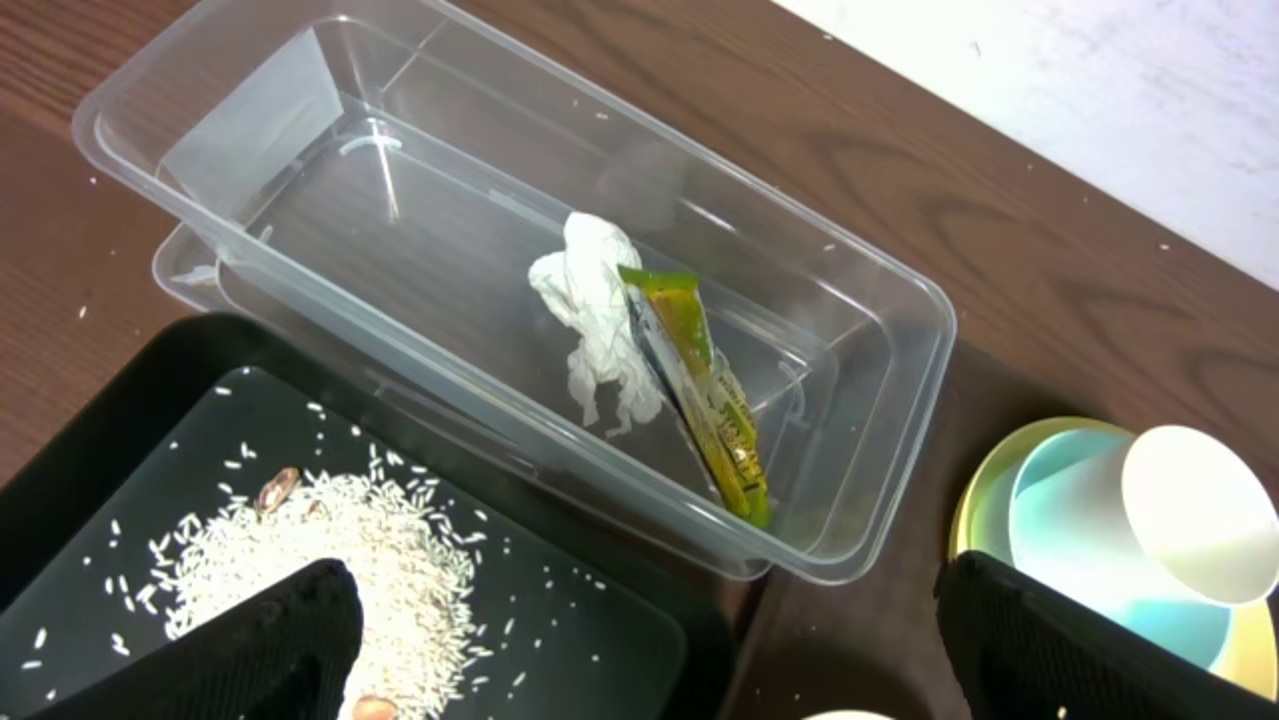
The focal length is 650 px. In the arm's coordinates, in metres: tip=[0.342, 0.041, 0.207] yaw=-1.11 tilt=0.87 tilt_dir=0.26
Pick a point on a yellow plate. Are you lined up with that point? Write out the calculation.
Yellow plate: at (1246, 667)
Where the gripper would land if lowered straight down: (529, 614)
Gap right in the image ≈ 0.372 m
Gap up in the image ≈ -0.022 m
Image right, in the arm's axes = (cos(yaw), sin(yaw)) = (cos(-1.11), sin(-1.11)) = (0.445, -0.896)
Image up, in the arm's axes = (-sin(yaw), cos(yaw)) = (0.896, 0.445)
Move = gap right · image right + gap up · image up = 0.372 · (0.445, -0.896) + (-0.022) · (0.896, 0.445) = (0.146, -0.343) m
New position = tip + move = (0.342, 0.041) + (0.146, -0.343) = (0.488, -0.302) m
Length of the move = √(0.146² + (-0.343)²) = 0.373 m
Lined up (within 0.02 m)? 0.373 ≥ 0.02, so no
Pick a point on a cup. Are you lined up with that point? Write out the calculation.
Cup: at (1144, 527)
Where the gripper would land if lowered straight down: (529, 614)
Gap right in the image ≈ 0.238 m
Gap up in the image ≈ 0.034 m
Image right, in the arm's axes = (cos(yaw), sin(yaw)) = (cos(-1.11), sin(-1.11)) = (0.445, -0.896)
Image up, in the arm's axes = (-sin(yaw), cos(yaw)) = (0.896, 0.445)
Move = gap right · image right + gap up · image up = 0.238 · (0.445, -0.896) + 0.034 · (0.896, 0.445) = (0.136, -0.198) m
New position = tip + move = (0.342, 0.041) + (0.136, -0.198) = (0.478, -0.157) m
Length of the move = √(0.136² + (-0.198)²) = 0.240 m
Lined up (within 0.02 m)? 0.240 ≥ 0.02, so no
